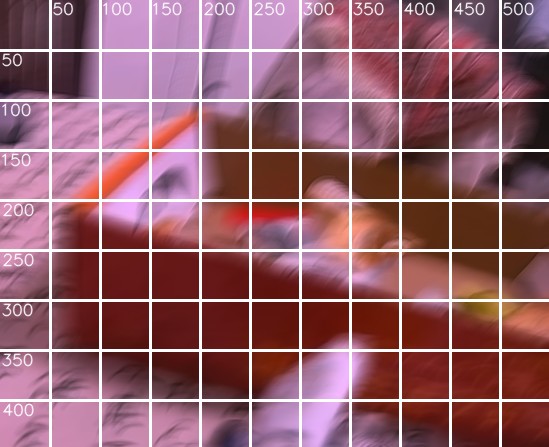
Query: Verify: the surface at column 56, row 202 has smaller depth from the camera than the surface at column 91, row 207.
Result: no
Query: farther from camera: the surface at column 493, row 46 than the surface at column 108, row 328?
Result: yes
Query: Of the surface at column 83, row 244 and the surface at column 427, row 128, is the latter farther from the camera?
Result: yes
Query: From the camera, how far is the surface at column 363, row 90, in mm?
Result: 1077
